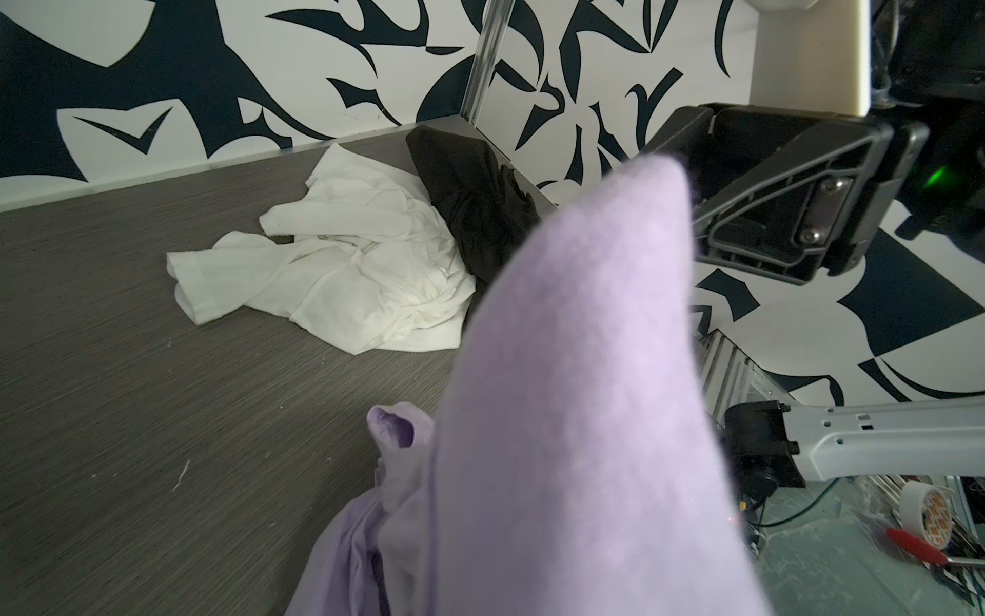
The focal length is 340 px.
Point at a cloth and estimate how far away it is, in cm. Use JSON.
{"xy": [336, 586], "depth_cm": 25.9}
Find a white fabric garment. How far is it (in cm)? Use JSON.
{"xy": [371, 278], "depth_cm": 43.9}
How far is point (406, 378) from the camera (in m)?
0.415
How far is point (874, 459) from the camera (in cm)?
34.1
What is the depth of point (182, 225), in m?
0.416
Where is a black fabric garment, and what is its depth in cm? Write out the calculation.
Pixel: (480, 201)
Edges: (446, 223), (530, 195)
Size in the image = sqrt((530 - 446)^2 + (223 - 195)^2) = 89 px
True size ≈ 13.1 cm
Distance from the camera = focal length * true size / size in the image = 340 * 13.1 / 89 = 50.0 cm
